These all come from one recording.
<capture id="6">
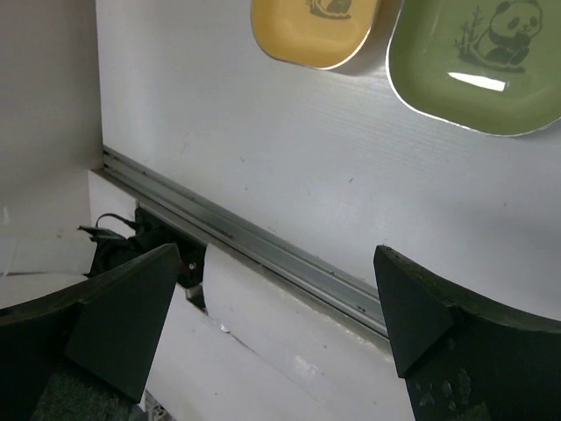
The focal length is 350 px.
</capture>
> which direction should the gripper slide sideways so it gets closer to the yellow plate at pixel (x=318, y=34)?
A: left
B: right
B
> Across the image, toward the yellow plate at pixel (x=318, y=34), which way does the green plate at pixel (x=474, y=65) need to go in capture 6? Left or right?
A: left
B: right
A
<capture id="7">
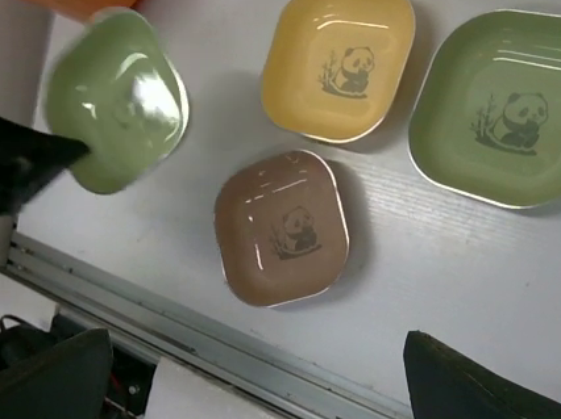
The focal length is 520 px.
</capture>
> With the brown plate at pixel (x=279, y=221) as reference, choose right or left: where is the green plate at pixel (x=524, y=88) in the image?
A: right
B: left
A
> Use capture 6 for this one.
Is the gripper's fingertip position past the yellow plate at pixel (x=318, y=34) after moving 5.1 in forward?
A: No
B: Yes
A
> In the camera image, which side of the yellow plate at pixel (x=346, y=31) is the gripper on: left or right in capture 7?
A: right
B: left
B
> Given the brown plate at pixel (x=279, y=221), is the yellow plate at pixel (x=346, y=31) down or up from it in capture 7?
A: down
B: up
B
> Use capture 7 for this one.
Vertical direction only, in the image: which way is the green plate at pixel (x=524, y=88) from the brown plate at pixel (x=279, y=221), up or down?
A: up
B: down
A
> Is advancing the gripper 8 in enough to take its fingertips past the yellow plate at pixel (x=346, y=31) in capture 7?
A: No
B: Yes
A
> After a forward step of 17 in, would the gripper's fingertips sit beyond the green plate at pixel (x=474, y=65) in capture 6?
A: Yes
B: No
A
